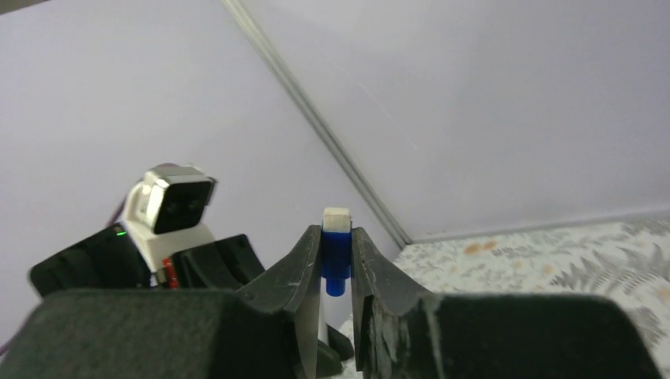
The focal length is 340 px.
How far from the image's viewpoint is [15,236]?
1.902 ft

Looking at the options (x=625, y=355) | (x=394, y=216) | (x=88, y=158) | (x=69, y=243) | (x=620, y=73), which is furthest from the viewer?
(x=394, y=216)

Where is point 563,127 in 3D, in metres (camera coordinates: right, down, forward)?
(0.364, -0.107, 0.547)

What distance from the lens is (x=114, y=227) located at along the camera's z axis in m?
0.271

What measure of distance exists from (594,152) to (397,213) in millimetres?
501

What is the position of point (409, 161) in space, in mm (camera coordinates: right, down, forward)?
(169, -76, 811)

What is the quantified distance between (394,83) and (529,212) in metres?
0.378

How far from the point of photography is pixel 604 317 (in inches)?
1.28

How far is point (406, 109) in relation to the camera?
0.728 m

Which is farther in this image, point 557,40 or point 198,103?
point 198,103

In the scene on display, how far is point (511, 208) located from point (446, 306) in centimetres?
75.7

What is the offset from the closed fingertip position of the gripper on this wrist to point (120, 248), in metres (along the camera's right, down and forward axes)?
(-0.169, 0.025, 0.116)

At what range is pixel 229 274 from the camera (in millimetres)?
231

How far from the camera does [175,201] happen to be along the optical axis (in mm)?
231

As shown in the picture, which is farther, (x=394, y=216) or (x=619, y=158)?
(x=394, y=216)

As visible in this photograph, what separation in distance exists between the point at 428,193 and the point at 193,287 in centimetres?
69.0

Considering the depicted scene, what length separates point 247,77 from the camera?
2.836ft

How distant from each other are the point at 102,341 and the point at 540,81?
631mm

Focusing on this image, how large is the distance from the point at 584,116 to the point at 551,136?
5.8 centimetres

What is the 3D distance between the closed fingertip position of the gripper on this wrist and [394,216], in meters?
0.845

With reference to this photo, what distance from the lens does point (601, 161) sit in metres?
0.541

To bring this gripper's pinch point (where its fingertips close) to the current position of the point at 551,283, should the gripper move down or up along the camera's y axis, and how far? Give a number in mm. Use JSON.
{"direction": "down", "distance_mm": 120}

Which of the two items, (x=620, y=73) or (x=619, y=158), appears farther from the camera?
(x=619, y=158)

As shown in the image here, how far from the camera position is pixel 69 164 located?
63.8cm

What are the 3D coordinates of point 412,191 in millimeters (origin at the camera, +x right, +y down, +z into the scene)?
(187, -5, 869)

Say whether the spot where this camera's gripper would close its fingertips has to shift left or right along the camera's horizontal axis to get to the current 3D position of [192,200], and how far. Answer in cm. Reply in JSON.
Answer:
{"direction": "left", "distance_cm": 10.4}

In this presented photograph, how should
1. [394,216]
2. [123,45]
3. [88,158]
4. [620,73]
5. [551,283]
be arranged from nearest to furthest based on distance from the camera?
[620,73] < [551,283] < [88,158] < [123,45] < [394,216]
